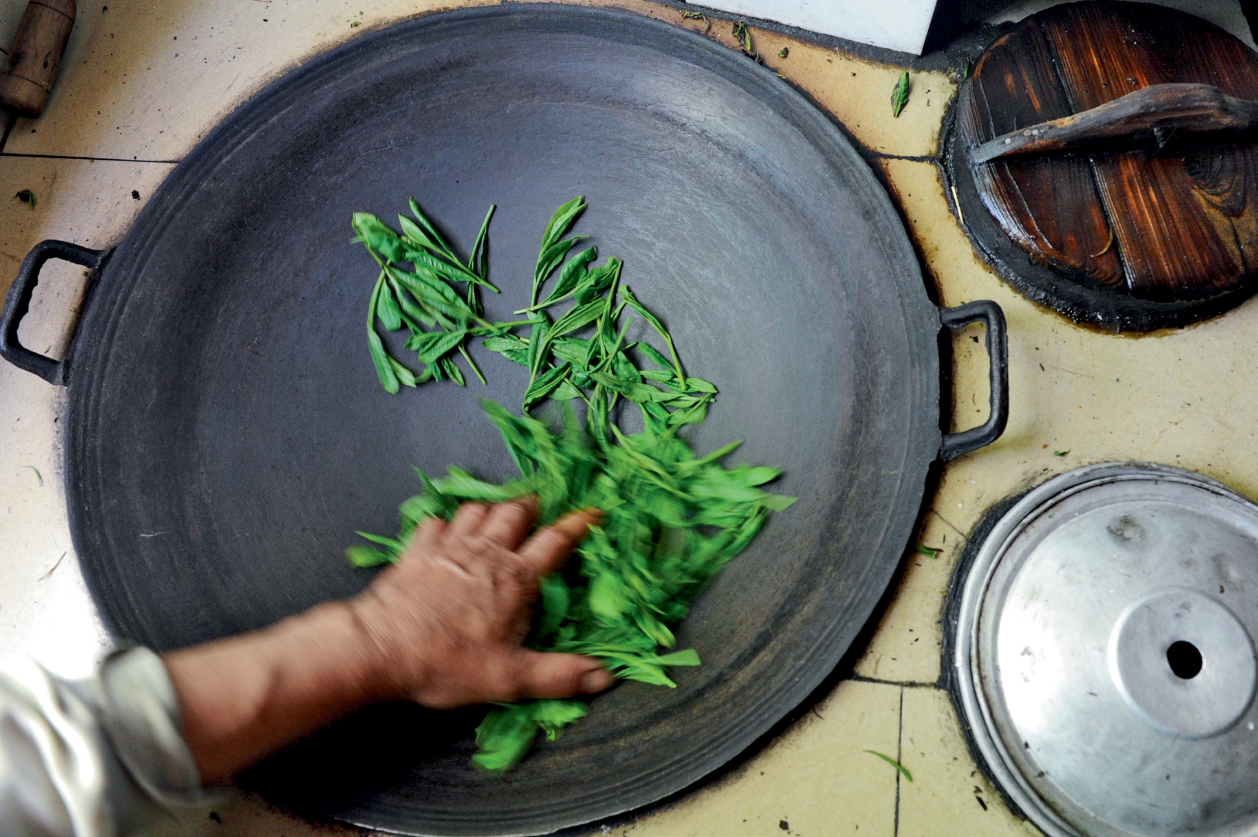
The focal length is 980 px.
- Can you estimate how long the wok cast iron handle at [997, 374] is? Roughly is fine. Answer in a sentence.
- The span of the wok cast iron handle at [997, 374] along its longest direction is 4 in.
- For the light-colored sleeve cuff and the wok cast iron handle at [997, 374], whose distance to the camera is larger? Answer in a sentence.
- Checking the light-colored sleeve cuff against the wok cast iron handle at [997, 374], the farther from the camera turns out to be the wok cast iron handle.
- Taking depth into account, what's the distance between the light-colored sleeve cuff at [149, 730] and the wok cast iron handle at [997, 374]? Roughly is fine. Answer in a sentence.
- The segment joining the light-colored sleeve cuff at [149, 730] and the wok cast iron handle at [997, 374] has a length of 25 in.
